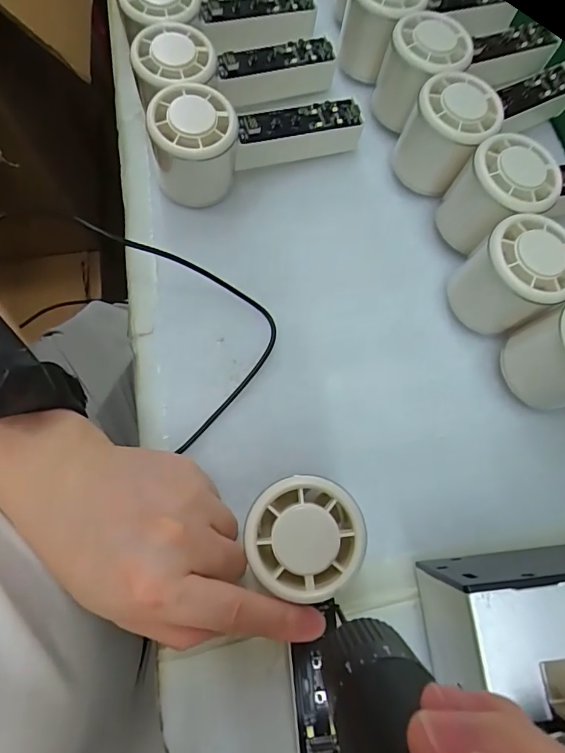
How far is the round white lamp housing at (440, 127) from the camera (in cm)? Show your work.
Edge pixels: (484, 81), (398, 180)
Real size ≈ 9.3 cm
Apparent size = √((484 - 398)² + (180 - 81)²) = 131 px
Focal length ≈ 450 px
Distance = focal length · real size / apparent size = 450 · 9.3 / 131 = 31.9 cm
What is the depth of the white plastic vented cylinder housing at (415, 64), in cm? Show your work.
Edge pixels: (371, 111), (461, 24)
Real size ≈ 9.0 cm
Apparent size = √((461 - 371)² + (111 - 24)²) = 125 px
Distance = focal length · real size / apparent size = 450 · 9.0 / 125 = 32.4 cm
